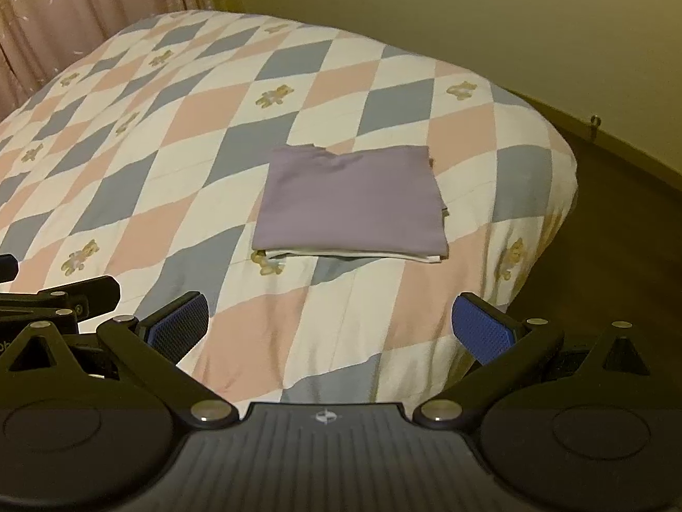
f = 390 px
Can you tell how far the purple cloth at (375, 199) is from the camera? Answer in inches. Around 21.8 inches.
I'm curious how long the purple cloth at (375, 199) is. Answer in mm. Around 263 millimeters.
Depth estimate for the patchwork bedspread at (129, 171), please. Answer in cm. Around 68.1 centimeters.
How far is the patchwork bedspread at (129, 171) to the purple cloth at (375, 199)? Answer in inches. Around 18.9 inches.
